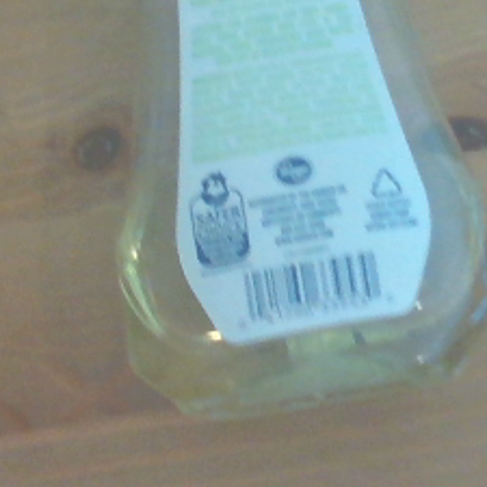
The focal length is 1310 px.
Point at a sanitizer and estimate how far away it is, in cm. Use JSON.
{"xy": [306, 265], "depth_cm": 25.5}
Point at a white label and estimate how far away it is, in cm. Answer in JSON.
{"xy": [301, 189], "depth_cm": 25.8}
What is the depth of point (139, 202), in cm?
27.1
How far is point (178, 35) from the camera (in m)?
0.27
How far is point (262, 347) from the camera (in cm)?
25.5
